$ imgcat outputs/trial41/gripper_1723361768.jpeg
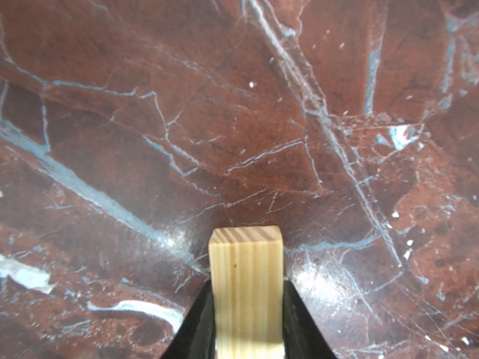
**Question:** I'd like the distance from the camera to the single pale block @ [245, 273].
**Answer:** Measured from the camera, the single pale block @ [245, 273] is 0.080 metres away.

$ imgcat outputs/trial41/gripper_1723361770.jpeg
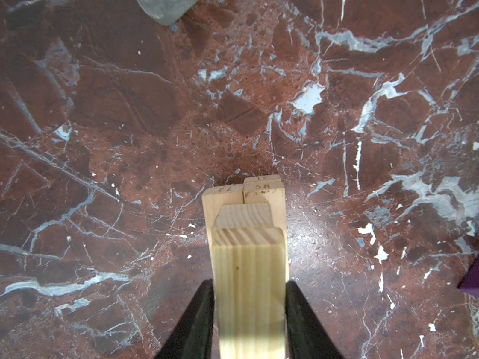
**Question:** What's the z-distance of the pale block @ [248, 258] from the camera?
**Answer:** The pale block @ [248, 258] lies at roughly 0.079 metres from the camera.

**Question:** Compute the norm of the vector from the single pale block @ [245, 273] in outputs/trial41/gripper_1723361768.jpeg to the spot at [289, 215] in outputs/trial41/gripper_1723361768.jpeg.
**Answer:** The single pale block @ [245, 273] in outputs/trial41/gripper_1723361768.jpeg and the spot at [289, 215] in outputs/trial41/gripper_1723361768.jpeg are 0.030 metres apart.

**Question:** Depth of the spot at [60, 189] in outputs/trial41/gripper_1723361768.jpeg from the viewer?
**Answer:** Looking through the camera, the spot at [60, 189] in outputs/trial41/gripper_1723361768.jpeg is about 0.093 metres away.

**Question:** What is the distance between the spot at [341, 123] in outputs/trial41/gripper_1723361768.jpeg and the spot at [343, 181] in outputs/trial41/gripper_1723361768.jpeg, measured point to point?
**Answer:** The spot at [341, 123] in outputs/trial41/gripper_1723361768.jpeg and the spot at [343, 181] in outputs/trial41/gripper_1723361768.jpeg are 0.023 metres apart.

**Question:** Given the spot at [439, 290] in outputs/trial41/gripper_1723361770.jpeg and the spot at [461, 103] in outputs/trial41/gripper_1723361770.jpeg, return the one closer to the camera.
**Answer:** Comparing the spot at [439, 290] in outputs/trial41/gripper_1723361770.jpeg and the spot at [461, 103] in outputs/trial41/gripper_1723361770.jpeg, the smaller distance from the camera belongs to the spot at [461, 103] in outputs/trial41/gripper_1723361770.jpeg.

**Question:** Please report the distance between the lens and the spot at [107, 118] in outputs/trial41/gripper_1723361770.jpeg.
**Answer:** Seen from the camera, the spot at [107, 118] in outputs/trial41/gripper_1723361770.jpeg lies at a depth of 0.147 metres.

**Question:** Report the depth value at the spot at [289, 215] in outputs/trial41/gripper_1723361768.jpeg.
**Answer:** The estimated depth of the spot at [289, 215] in outputs/trial41/gripper_1723361768.jpeg from the camera is 0.090 metres.

